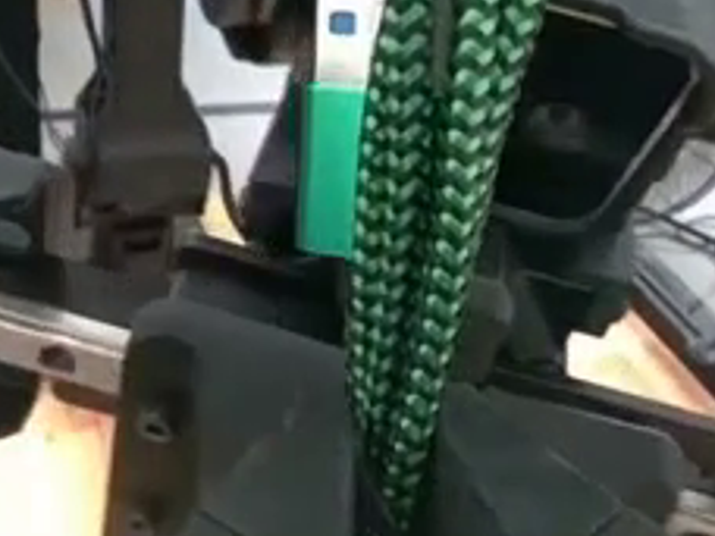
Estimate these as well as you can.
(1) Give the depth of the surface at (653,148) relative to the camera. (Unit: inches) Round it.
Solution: 6 in
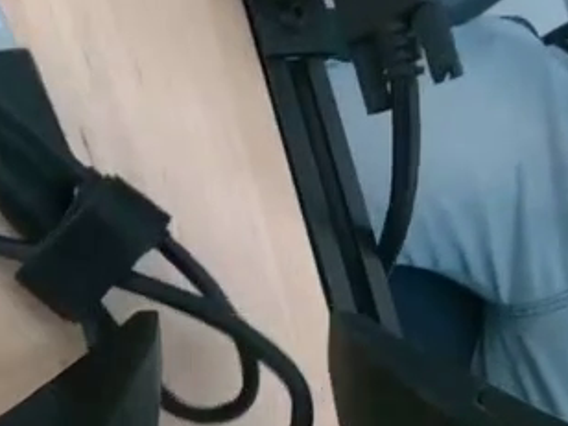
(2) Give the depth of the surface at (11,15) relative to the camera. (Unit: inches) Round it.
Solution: 5 in
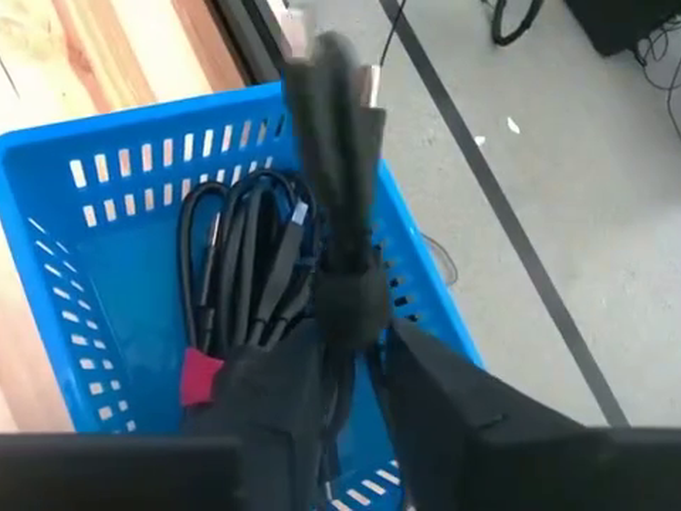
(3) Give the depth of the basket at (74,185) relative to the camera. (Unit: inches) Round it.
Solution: 5 in
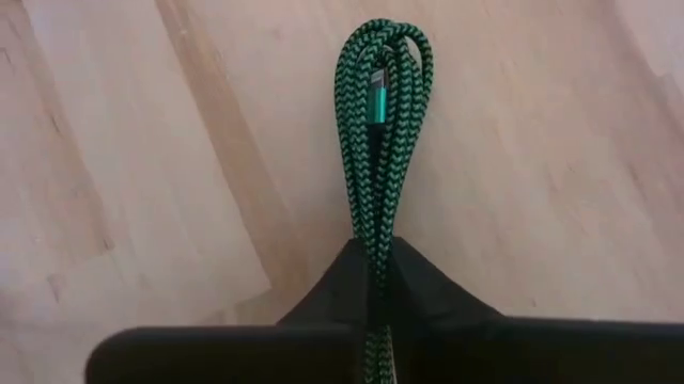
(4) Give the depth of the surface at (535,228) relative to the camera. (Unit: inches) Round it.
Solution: 4 in
